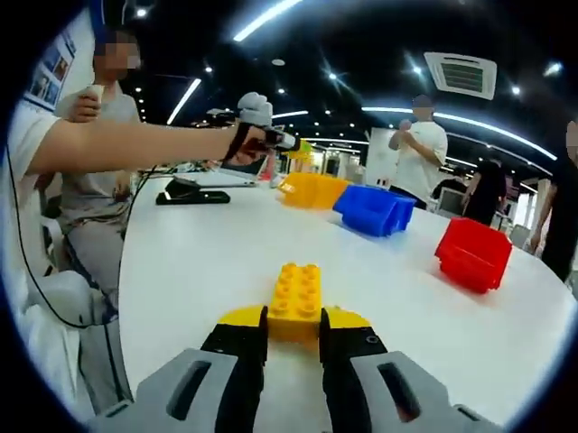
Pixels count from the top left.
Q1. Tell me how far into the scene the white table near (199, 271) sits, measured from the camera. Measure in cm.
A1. 15.7

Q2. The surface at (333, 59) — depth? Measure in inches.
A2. 85.8

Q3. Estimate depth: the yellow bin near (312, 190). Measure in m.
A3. 0.459

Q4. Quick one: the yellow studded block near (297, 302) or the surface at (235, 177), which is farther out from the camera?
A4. surface at (235, 177)

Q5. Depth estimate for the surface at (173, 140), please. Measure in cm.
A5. 26.5

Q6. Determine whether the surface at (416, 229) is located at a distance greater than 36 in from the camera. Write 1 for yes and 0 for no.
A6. 0

